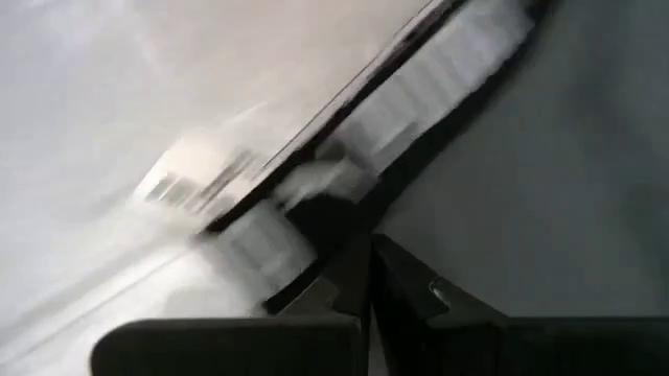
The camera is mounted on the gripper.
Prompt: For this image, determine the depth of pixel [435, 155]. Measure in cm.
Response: Its depth is about 14.9 centimetres.

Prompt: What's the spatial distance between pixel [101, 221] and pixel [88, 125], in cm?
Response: Around 4.1 centimetres.

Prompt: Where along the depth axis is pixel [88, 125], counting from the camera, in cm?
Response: Close to 13.9 centimetres.

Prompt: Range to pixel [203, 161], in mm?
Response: Approximately 140 millimetres.

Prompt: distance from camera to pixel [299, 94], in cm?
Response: It's about 14.9 centimetres away.

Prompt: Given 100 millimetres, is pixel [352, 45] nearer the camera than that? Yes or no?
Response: No.

